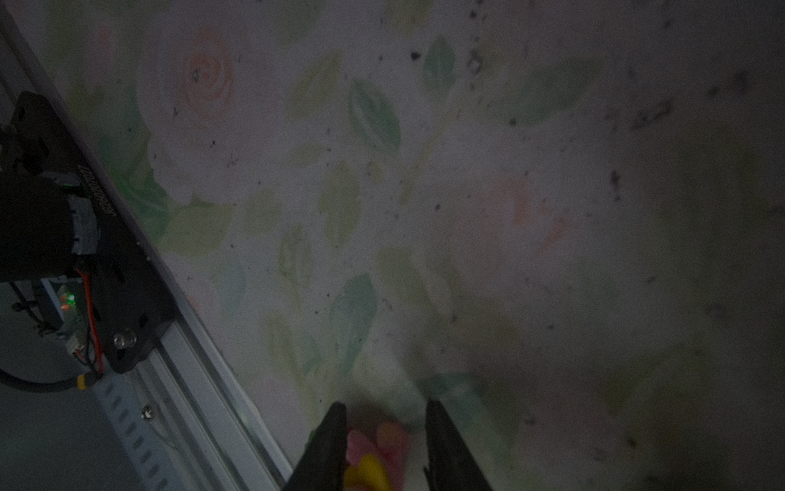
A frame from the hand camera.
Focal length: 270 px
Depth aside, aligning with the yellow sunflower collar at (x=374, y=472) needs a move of 0.3 centimetres to the left and 3.2 centimetres down.
